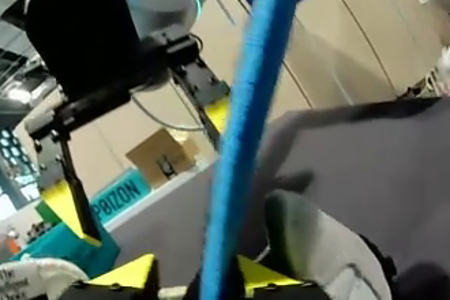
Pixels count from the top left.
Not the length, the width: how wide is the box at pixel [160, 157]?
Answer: 26.5 cm
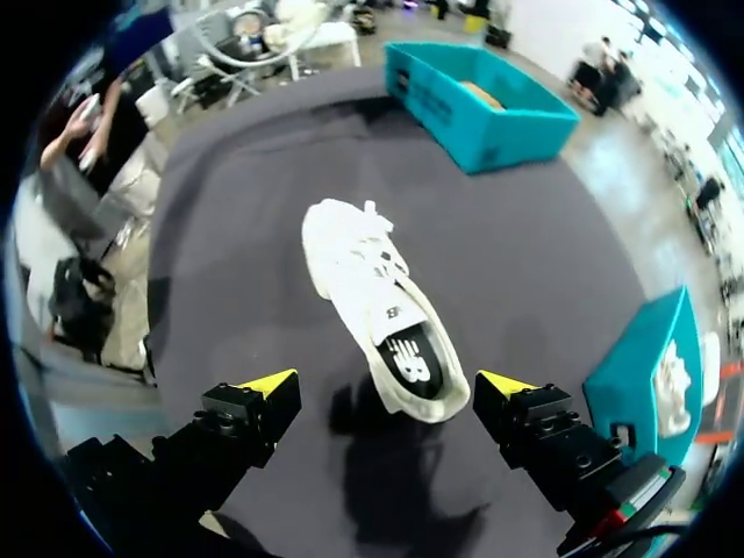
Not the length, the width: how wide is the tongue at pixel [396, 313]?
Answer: 4.3 cm
